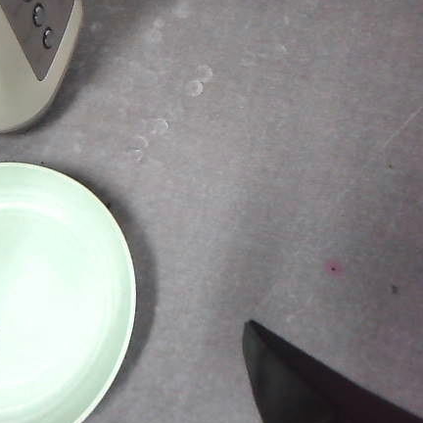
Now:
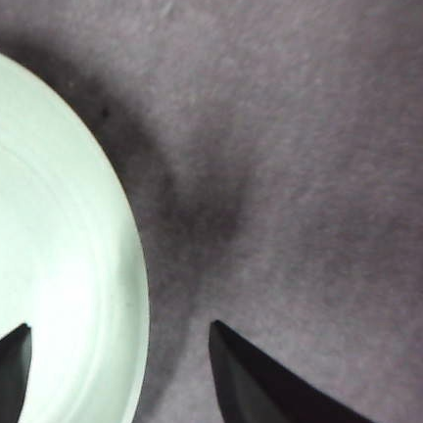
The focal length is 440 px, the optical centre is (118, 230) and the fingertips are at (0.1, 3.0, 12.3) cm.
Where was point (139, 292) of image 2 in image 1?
[130, 283]
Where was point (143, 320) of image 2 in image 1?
[132, 302]
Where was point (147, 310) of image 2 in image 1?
[135, 292]
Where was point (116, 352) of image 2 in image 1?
[116, 322]
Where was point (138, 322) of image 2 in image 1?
[129, 303]
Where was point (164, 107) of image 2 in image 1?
[139, 202]
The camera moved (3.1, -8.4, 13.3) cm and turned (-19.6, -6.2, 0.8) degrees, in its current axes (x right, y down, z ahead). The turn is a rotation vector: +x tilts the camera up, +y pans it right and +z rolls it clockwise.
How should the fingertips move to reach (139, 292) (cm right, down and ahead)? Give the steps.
Same point in image 1: (130, 283)
Lens distortion: small
Without the rotation = (130, 283) rotated by (19.6, 6.2, -0.8) degrees = (179, 130)
Disparity in y = 130 − 292 = -162 px
Pixels from centre = 130 − 230 = -100 px
Depth = (focal length × move down − pixels from centre × move ahead) ÷ disparity = (440 × (-8.4) − (-100) × 13.3) ÷ (-162) = (-3696 − (-1330)) ÷ (-162) = -2366 ÷ (-162) = 14.6 cm
Right of the camera = (x − centre x) × depth ÷ focal length = (139 − 118) × 14.6 ÷ 440 = 0.7 cm
Down from the camera = (y − centre y) × depth ÷ focal length = (292 − 230) × 14.6 ÷ 440 = 2.1 cm
From the fingertips = (right, down, depth) − fingertips = (0.7, 2.1, 14.6) − (0.1, 3.0, 12.3) = (0.6, -0.9, 2.3) cm
Between the fingers? no
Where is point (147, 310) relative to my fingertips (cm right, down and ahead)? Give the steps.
Same point in image 1: (135, 292)
Lens distortion: small
Without the rotation = (135, 292) rotated by (19.6, 6.2, -0.8) degrees = (184, 139)
Disparity in y = 139 − 310 = -171 px
Pixels from centre = 139 − 230 = -91 px
Depth = (focal length × move down − pixels from centre × move ahead) ÷ disparity = (440 × (-8.4) − (-91) × 13.3) ÷ (-171) = (-3696 − (-1210.3)) ÷ (-171) = -2485.7 ÷ (-171) = 14.5 cm
Right of the camera = (x − centre x) × depth ÷ focal length = (147 − 118) × 14.5 ÷ 440 = 1.0 cm
Down from the camera = (y − centre y) × depth ÷ focal length = (310 − 230) × 14.5 ÷ 440 = 2.6 cm
From the fingertips = (right, down, depth) − fingertips = (1.0, 2.6, 14.5) − (0.1, 3.0, 12.3) = (0.9, -0.4, 2.2) cm
Between the fingers? no
